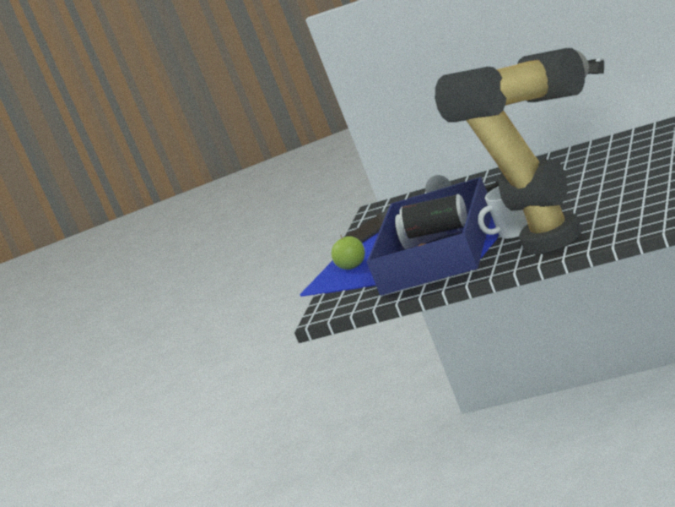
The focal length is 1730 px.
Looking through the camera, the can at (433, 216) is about 3.38 m away.
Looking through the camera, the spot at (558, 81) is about 3.12 m away.
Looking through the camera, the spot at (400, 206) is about 3.57 m away.
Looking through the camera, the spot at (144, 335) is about 5.68 m away.
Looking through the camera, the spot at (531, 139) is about 3.92 m away.
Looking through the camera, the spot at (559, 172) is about 3.21 m away.
